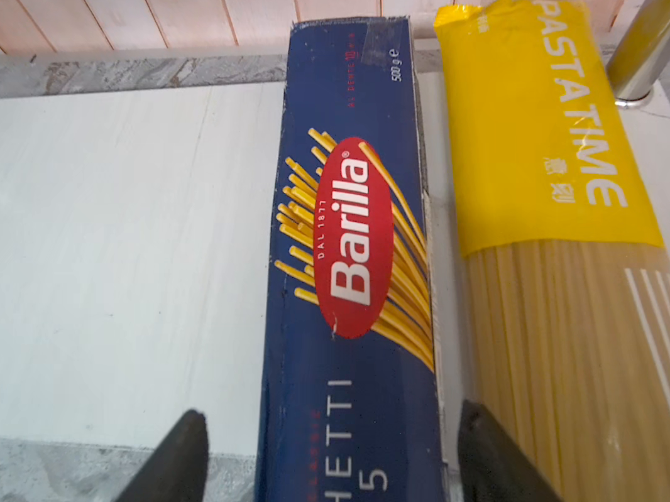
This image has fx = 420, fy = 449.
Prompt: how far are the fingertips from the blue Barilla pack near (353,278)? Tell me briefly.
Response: 2.9 inches in a straight line.

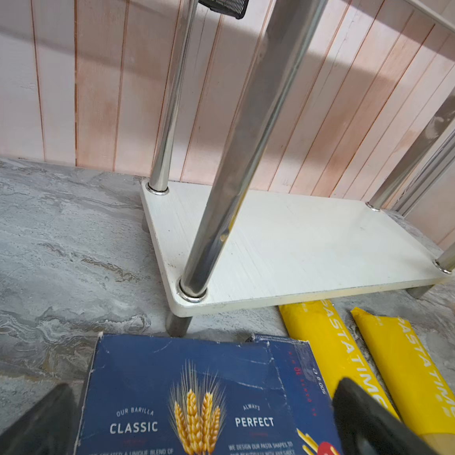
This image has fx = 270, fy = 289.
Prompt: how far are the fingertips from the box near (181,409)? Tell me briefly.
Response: 3.4 inches in a straight line.

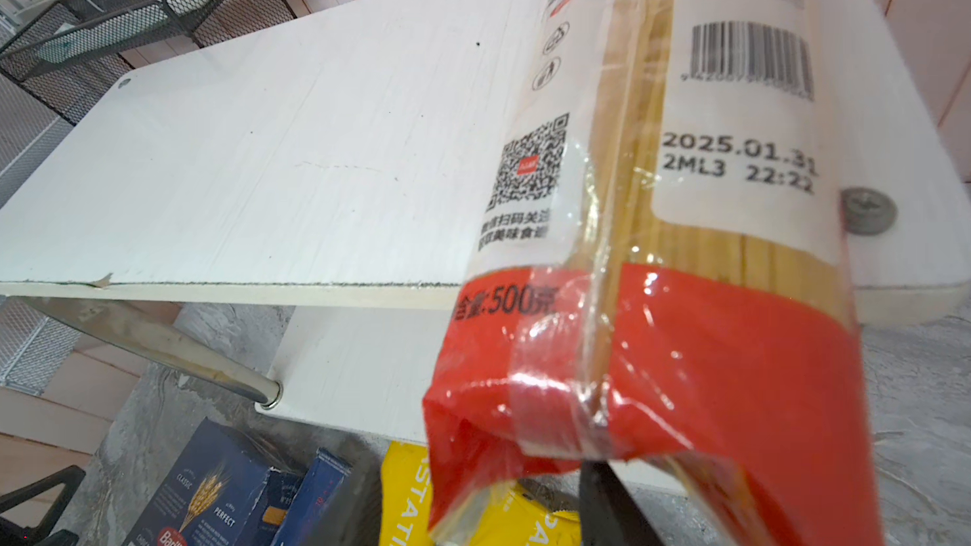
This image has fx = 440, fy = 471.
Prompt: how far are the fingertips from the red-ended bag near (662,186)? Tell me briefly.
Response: 2.7 inches in a straight line.

